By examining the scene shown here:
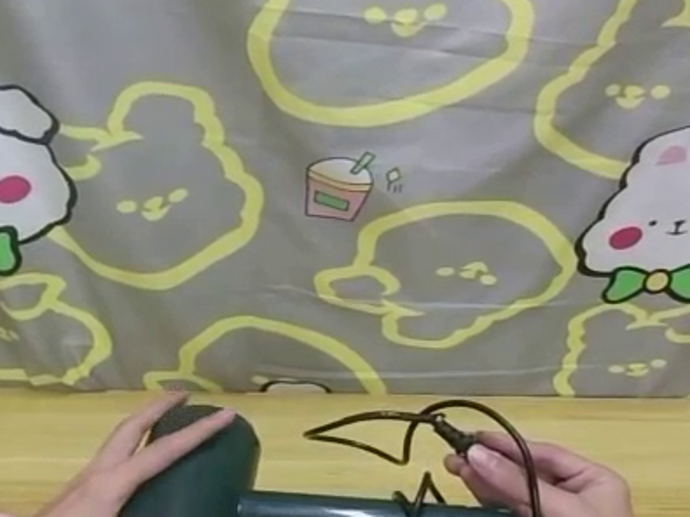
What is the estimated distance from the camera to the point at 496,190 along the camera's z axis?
675 millimetres

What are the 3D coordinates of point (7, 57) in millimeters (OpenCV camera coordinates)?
(-237, -157, 579)

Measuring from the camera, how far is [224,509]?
462mm

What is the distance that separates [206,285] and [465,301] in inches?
9.23

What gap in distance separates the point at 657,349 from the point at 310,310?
0.344m

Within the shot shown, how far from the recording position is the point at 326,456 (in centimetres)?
71.5

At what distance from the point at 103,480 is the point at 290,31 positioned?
13.86 inches

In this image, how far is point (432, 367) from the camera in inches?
31.17

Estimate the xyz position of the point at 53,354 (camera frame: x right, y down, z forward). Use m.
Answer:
(-0.265, 0.098, 0.738)

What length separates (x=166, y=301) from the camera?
0.727 meters

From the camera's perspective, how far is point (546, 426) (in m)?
0.784

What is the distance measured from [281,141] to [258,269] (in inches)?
5.45

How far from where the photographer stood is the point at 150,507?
0.454 meters

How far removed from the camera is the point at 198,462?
1.596 ft

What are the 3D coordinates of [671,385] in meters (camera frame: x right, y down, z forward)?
(0.328, 0.142, 0.809)

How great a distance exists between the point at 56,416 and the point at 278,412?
21.0 centimetres

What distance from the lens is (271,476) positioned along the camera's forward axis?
70.7 cm

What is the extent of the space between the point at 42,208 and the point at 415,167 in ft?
1.001
